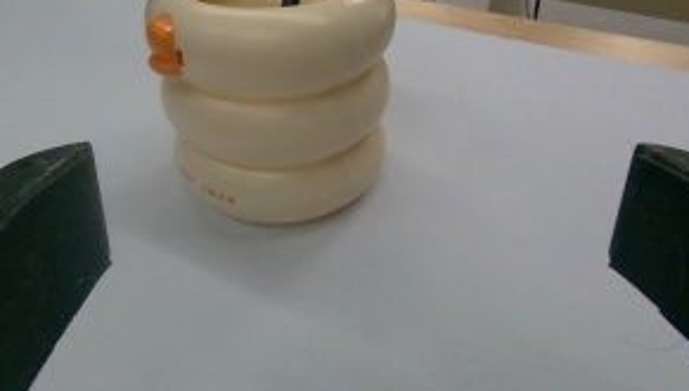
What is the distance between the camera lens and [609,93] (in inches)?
12.96

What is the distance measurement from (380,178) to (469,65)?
0.483 ft

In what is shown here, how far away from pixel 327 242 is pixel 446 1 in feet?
7.50

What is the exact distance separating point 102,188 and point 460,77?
9.15 inches

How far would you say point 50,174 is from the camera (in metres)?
0.07

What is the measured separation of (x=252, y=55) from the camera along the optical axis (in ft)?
0.58

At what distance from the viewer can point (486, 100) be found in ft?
1.06

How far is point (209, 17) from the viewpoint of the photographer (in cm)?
17.8

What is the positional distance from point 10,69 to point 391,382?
339 millimetres

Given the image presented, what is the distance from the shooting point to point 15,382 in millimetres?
67

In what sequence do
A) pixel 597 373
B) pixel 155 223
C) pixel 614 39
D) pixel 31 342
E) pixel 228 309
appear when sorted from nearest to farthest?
pixel 31 342 < pixel 597 373 < pixel 228 309 < pixel 155 223 < pixel 614 39

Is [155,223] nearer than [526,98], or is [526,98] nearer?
[155,223]

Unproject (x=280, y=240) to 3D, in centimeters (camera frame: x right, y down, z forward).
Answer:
(-2.8, 2.0, 22.7)

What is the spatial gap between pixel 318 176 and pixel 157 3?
93mm

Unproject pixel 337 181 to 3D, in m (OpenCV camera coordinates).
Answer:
(-0.003, -0.006, 0.223)

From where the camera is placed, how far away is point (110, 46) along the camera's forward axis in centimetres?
37.8

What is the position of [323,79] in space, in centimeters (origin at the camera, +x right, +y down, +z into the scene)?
(-0.8, -4.3, 19.0)

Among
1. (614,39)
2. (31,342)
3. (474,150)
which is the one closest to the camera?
(31,342)

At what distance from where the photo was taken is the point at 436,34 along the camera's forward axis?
0.40m

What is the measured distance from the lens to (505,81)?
1.118 ft

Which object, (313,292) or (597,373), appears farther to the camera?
(313,292)

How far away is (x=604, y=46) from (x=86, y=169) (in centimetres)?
45.6
